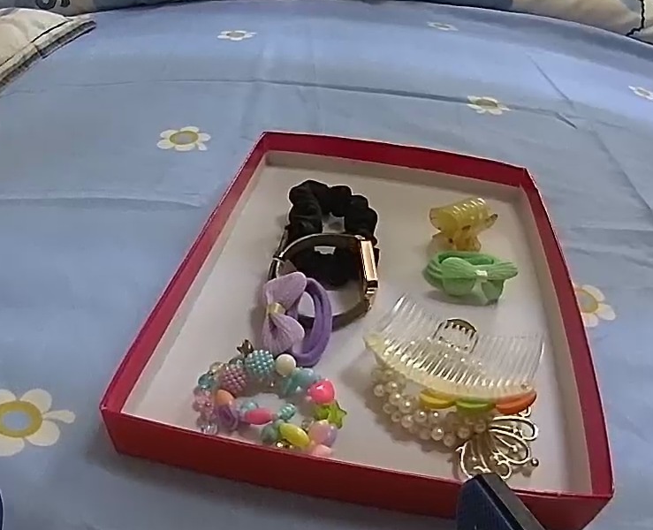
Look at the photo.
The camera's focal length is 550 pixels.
measured depth of the green bow near (467, 275) = 30.0 cm
the black scrunchie near (330, 208) distance to camera = 35.9 cm
depth to the watch near (366, 270) = 28.6 cm
shallower of the spot at (571, 344) and the spot at (398, 461) = the spot at (398, 461)
depth reading for the red box near (158, 323) = 24.5 cm
lens-to-spot at (541, 15) distance = 85.0 cm
depth reading for the spot at (16, 378) = 23.0 cm
